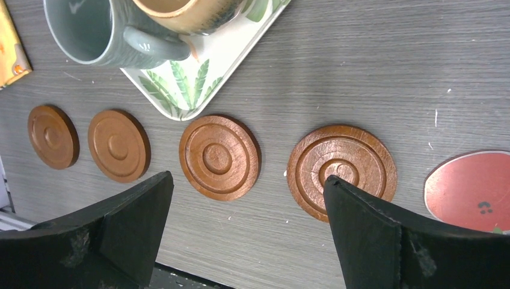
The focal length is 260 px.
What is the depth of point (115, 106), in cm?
37.1
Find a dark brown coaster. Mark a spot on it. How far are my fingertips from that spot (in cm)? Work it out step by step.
Where the fingertips would meet: pixel (246, 179), depth ≈ 14.9 cm
Dark brown coaster: pixel (338, 150), depth ≈ 26.5 cm
Ahead = object depth - fingertip depth = 26.5 - 14.9 = 11.6 cm
Right of the fingertips ≈ 9.2 cm
Down from the fingertips ≈ -1.5 cm
Straight-line distance = √(ahead² + right² + down²) = √(11.6² + 9.2² + (-1.5)²) = 14.9 cm
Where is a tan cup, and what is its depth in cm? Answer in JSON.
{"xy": [188, 16], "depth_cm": 20.2}
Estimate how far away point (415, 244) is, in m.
0.066
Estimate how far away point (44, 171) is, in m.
0.476
